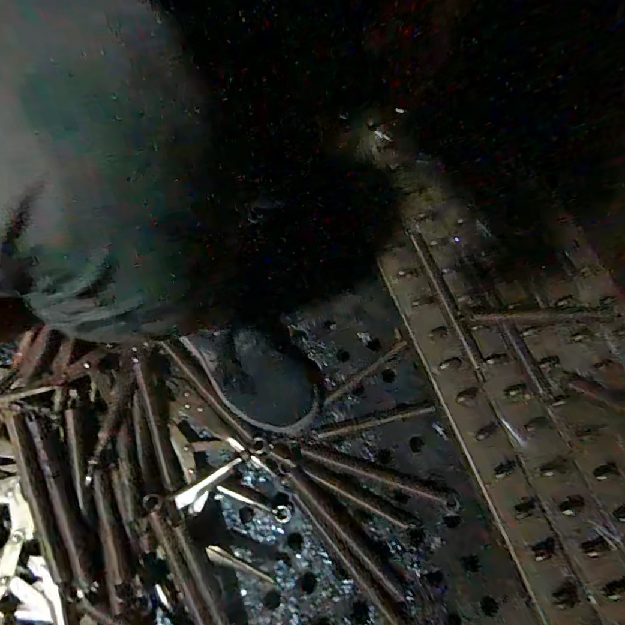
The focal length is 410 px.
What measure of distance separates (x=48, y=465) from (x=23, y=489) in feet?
0.113

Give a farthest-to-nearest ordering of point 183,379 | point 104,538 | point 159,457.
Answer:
point 183,379 → point 159,457 → point 104,538

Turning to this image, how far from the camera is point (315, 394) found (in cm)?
57.9

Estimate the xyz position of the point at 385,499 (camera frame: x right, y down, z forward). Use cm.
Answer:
(9.6, 25.0, 52.3)

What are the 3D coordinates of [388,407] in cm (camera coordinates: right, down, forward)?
(10.9, 14.1, 57.0)

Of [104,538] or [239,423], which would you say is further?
[239,423]

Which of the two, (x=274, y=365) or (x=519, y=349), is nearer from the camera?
(x=519, y=349)

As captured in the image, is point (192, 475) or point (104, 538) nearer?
point (104, 538)

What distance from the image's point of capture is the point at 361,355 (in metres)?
0.597

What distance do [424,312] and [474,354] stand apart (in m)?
0.082

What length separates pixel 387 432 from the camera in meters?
0.557

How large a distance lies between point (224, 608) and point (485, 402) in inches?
15.96

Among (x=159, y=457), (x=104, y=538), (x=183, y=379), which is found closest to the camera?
(x=104, y=538)

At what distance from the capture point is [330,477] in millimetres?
534

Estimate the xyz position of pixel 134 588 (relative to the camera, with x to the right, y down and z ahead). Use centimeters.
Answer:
(-19.5, 30.8, 44.2)

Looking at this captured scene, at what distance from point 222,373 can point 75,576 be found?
26.9 cm

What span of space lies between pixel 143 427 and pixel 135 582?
0.171 m

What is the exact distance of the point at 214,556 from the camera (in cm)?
47.4

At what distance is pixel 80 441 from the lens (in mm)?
501

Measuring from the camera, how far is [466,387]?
49.2 cm

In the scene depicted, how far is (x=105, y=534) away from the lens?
0.459m

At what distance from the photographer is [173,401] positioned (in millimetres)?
561

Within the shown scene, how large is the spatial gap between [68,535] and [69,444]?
101 millimetres
